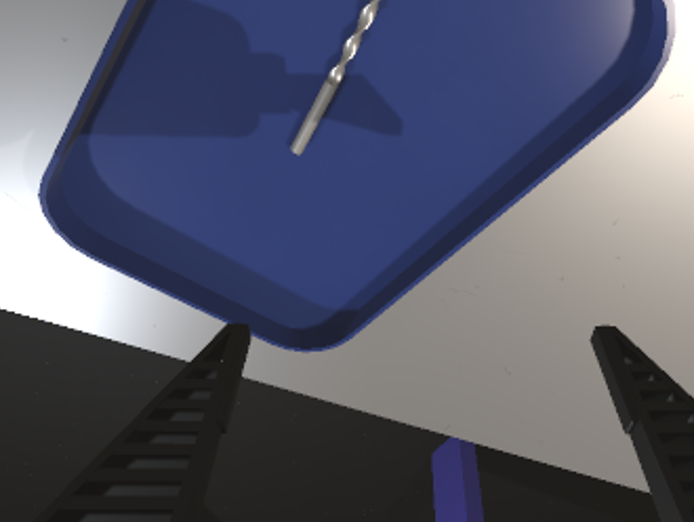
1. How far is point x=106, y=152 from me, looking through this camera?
0.214 meters
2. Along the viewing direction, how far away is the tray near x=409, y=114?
0.192 meters
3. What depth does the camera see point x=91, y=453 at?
2.181 meters
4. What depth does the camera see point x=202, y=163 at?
0.214 meters
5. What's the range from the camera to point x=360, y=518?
2.492 meters
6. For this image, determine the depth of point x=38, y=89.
0.202 meters
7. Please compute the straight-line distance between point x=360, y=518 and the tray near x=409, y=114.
2.622 meters
